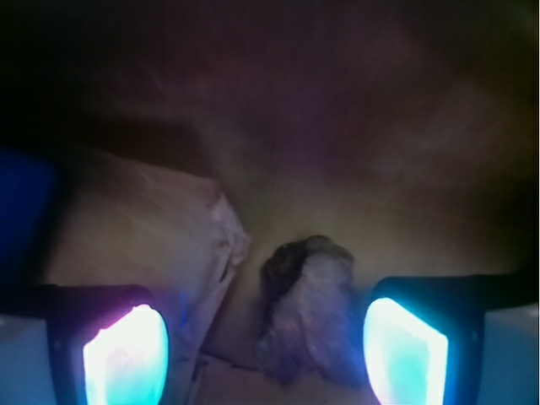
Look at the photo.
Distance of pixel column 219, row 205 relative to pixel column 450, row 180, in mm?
80 mm
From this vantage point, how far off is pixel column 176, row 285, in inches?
Somewhere near 3.4 in.
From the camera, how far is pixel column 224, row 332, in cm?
Roughly 8.9 cm.
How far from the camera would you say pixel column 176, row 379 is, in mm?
Maybe 85 mm.
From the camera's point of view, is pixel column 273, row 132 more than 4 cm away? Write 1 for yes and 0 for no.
1
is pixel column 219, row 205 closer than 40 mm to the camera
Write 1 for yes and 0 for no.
0
